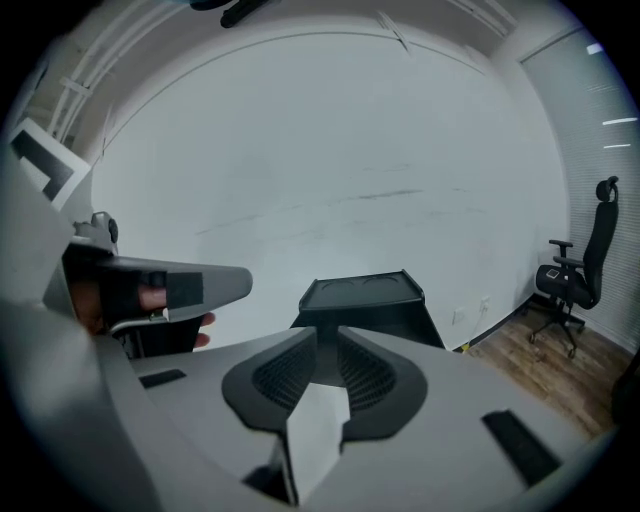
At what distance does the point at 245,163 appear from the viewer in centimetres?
49.2

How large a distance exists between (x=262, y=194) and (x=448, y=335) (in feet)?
3.901

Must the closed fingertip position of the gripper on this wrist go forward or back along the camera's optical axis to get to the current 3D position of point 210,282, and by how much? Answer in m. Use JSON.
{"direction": "back", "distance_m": 0.033}

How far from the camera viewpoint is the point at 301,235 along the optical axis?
54.9cm

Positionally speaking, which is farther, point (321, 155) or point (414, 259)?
point (414, 259)

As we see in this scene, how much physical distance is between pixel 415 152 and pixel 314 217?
494mm

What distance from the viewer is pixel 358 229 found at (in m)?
0.546

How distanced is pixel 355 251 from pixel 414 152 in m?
0.476

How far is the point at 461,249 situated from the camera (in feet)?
1.848

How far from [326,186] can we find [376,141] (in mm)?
270

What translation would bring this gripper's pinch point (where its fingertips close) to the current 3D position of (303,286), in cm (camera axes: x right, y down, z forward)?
(-6.1, 7.7, 47.9)

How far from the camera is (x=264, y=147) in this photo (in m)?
0.482

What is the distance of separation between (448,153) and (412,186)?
28.0cm

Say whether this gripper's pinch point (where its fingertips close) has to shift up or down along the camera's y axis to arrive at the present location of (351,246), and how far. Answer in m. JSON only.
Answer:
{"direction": "up", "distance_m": 0.080}

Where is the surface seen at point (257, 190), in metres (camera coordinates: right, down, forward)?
(-0.234, -0.234, 0.514)

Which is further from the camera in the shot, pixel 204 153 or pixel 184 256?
pixel 184 256

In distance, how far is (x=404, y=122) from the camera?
1.512 ft

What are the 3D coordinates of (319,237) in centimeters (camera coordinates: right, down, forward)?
(-0.5, -5.9, 55.1)

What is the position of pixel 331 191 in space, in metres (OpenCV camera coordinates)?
(0.038, -0.223, 0.520)

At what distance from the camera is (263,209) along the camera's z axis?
0.528 m

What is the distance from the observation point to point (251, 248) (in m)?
0.556

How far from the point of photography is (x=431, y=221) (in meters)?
0.540

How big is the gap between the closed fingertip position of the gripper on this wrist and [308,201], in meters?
0.484

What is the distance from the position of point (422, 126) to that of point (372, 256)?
24.19 inches
